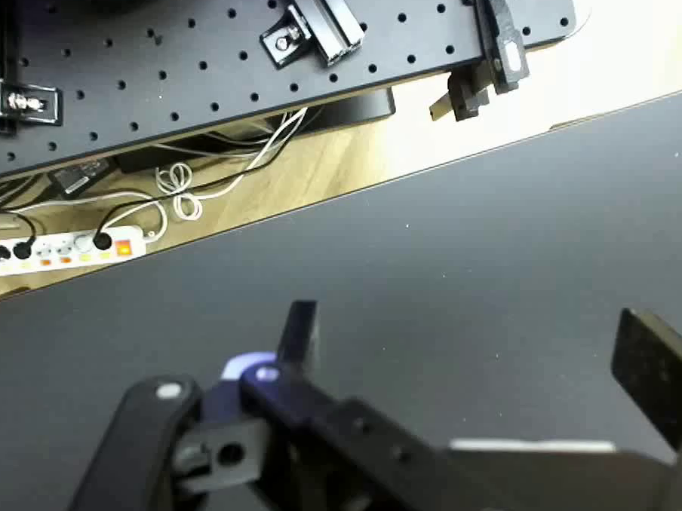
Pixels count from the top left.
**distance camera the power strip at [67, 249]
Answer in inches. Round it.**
Around 50 in

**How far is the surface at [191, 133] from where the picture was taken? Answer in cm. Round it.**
Around 45 cm

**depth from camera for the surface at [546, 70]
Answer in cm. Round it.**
Around 133 cm

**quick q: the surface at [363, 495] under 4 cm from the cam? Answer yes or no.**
No

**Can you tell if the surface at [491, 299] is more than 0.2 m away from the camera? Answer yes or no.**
Yes

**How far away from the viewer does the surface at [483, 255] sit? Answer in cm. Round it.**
Around 51 cm

